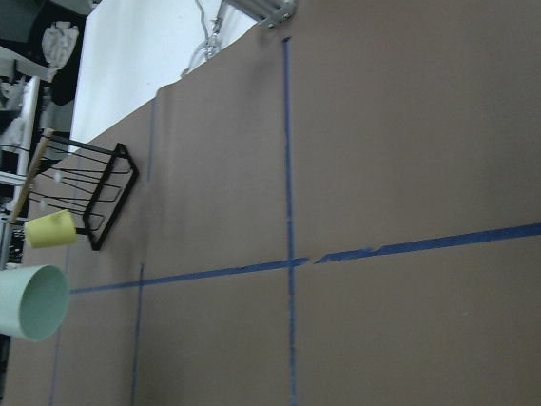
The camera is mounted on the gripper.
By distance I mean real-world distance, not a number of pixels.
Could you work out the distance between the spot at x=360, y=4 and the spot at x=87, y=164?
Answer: 849 mm
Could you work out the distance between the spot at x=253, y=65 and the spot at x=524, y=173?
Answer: 461 mm
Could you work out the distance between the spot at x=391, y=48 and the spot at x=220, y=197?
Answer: 345 mm
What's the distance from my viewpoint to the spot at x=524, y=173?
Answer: 388 mm
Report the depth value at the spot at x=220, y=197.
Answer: 717 mm
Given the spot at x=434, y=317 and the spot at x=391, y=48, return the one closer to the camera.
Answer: the spot at x=434, y=317
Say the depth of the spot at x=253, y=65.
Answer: 717 mm
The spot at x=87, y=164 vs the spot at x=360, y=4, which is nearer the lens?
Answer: the spot at x=360, y=4
